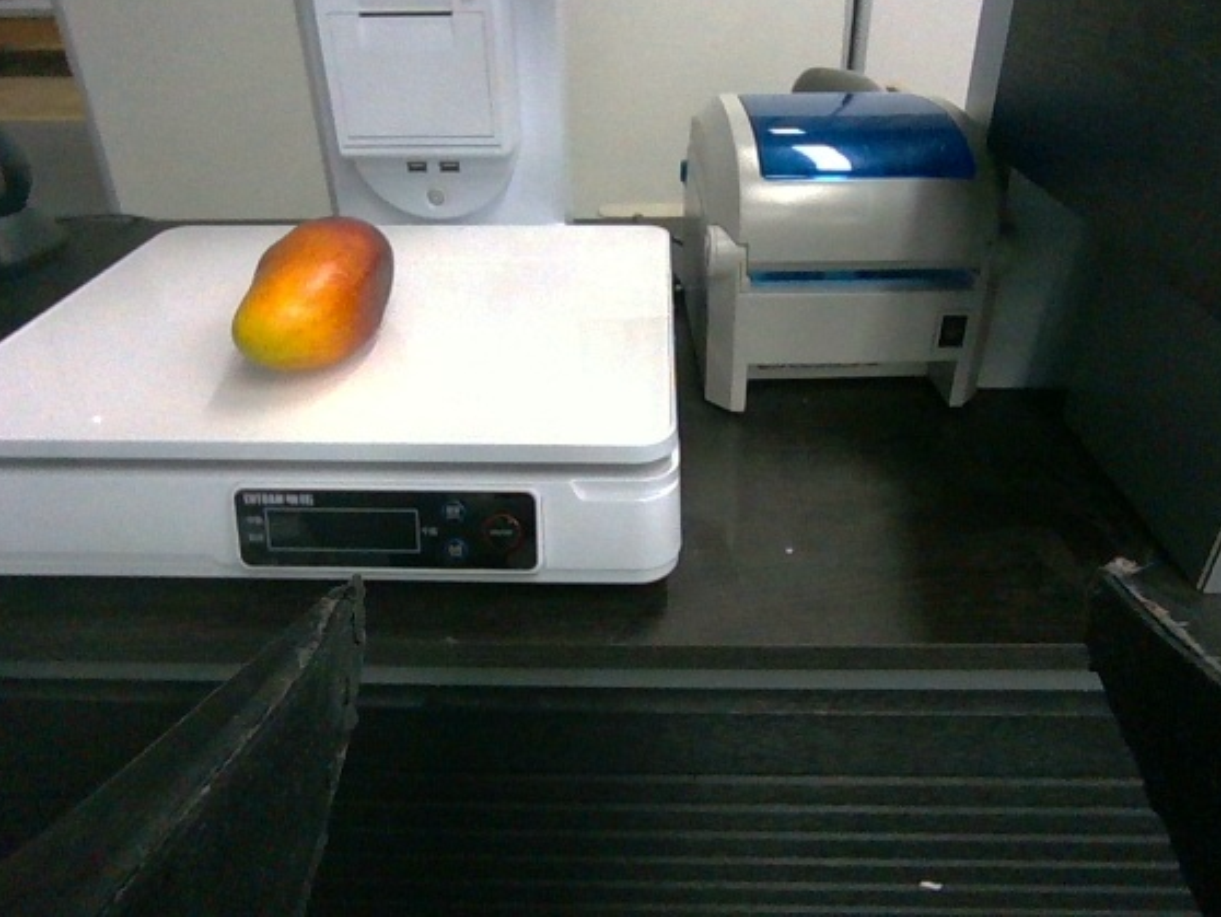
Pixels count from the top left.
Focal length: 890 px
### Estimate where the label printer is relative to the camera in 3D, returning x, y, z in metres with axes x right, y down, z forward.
(0.123, -0.098, 0.508)

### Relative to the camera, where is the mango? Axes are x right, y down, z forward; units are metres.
(-0.146, -0.053, 0.404)

